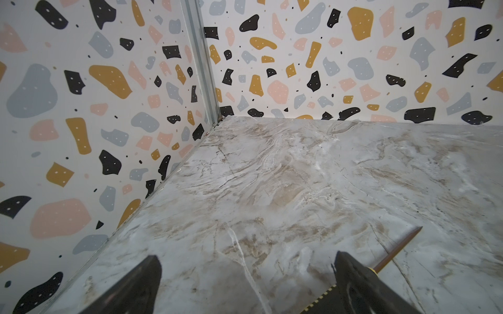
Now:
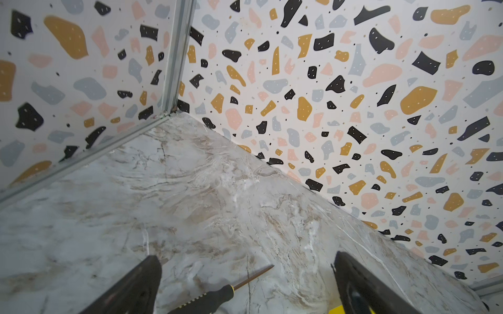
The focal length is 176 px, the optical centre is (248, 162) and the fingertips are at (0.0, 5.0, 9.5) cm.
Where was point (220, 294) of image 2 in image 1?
[357, 282]
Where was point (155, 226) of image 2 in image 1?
[239, 222]
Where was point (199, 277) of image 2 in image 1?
[315, 267]
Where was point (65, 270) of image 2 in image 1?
[166, 289]
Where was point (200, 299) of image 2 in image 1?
[331, 294]
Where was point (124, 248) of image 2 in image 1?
[215, 253]
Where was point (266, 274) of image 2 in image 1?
[416, 242]
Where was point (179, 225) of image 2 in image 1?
[264, 213]
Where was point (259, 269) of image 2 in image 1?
[399, 237]
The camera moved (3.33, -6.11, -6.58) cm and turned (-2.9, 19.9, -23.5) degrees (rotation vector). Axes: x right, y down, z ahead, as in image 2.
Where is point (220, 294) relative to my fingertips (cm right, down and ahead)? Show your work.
In image 1: (357, 282)
Lens distortion: small, but non-square pixels can throw off triangulation
Depth ≈ 25.1 cm
Right of the camera ≈ -3.9 cm
Down from the camera ≈ 17.5 cm
Offset = (right, down, depth) − fingertips = (-3.9, 17.5, 25.1) − (0.0, 5.0, 9.5) = (-3.9, 12.5, 15.6) cm
Would the fingertips close on that exact spot? no
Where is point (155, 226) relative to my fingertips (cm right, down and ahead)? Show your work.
In image 1: (239, 222)
Lens distortion: small
Without the rotation = (239, 222) rotated by (2.9, -19.9, 23.5) degrees = (152, 196)
Disparity in y = 196 − 226 = -30 px
Pixels from centre = 196 − 162 = 34 px
Depth = (focal length × move down − pixels from centre × move ahead) ÷ disparity = (176 × (-6.11) − 34 × (-6.58)) ÷ (-30) = (-1075.36 − (-223.72)) ÷ (-30) = -851.64 ÷ (-30) = 28.4 cm
Right of the camera ≈ -15.0 cm
Down from the camera ≈ 9.6 cm
Offset = (right, down, depth) − fingertips = (-15.0, 9.6, 28.4) − (0.0, 5.0, 9.5) = (-15.0, 4.6, 18.9) cm
Would the fingertips close on that exact spot? no
